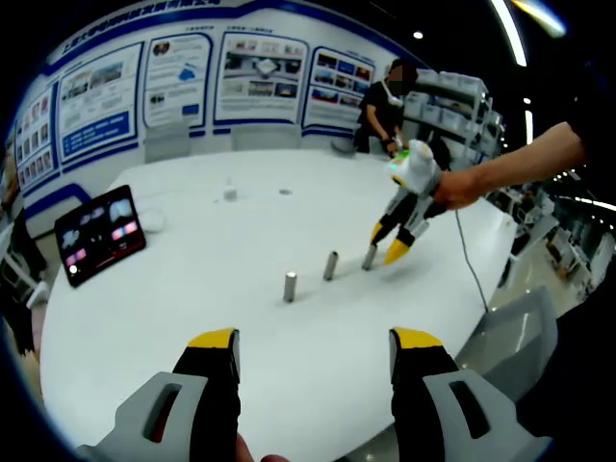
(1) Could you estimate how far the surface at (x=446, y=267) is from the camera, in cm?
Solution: approximately 41.8 cm
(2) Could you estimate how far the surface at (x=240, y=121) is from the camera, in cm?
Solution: approximately 180.1 cm
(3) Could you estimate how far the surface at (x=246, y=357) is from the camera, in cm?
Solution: approximately 21.3 cm
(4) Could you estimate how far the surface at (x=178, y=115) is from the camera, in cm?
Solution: approximately 142.1 cm
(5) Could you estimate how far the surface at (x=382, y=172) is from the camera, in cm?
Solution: approximately 101.9 cm
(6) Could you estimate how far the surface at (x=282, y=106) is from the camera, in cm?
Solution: approximately 190.5 cm
